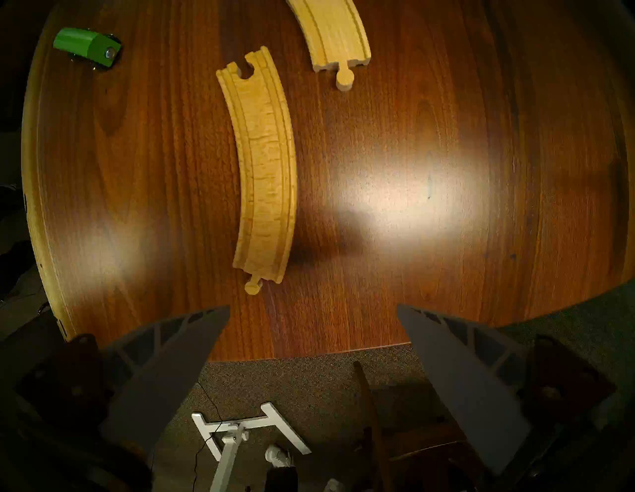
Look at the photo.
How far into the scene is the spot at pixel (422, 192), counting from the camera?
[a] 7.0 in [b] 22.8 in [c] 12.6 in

[a] 7.0 in

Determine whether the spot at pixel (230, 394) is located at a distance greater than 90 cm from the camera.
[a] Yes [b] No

[a] Yes

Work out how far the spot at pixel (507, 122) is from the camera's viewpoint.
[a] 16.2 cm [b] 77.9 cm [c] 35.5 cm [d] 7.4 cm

[a] 16.2 cm

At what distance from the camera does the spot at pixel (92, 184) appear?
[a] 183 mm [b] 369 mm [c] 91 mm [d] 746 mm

[a] 183 mm

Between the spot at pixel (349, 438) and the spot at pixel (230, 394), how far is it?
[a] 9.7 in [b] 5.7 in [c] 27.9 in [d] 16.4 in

[c] 27.9 in

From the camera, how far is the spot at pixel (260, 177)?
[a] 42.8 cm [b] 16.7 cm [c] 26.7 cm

[b] 16.7 cm

